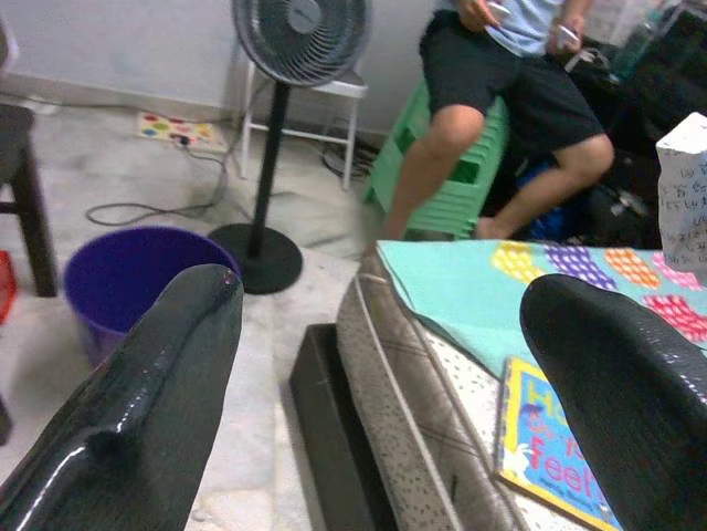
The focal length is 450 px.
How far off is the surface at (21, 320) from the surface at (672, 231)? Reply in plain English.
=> The real-world distance between the surface at (672, 231) and the surface at (21, 320) is approximately 1.106 m.
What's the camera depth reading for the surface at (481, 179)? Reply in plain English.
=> The surface at (481, 179) has a depth from the camera of 1.470 m.
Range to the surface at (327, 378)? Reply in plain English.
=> The surface at (327, 378) sits 0.829 m from the camera.
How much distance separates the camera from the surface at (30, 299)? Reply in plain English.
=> The surface at (30, 299) has a depth from the camera of 0.969 m.
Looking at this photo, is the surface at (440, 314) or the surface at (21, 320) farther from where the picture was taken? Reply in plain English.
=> Checking the surface at (440, 314) against the surface at (21, 320), the farther from the camera turns out to be the surface at (21, 320).
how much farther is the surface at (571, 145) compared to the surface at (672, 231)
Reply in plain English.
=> From the camera, the surface at (571, 145) is more distant than the surface at (672, 231) by 1.030 m.
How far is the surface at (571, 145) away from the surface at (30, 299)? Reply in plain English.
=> The distance of the surface at (571, 145) from the surface at (30, 299) is about 1.416 m.
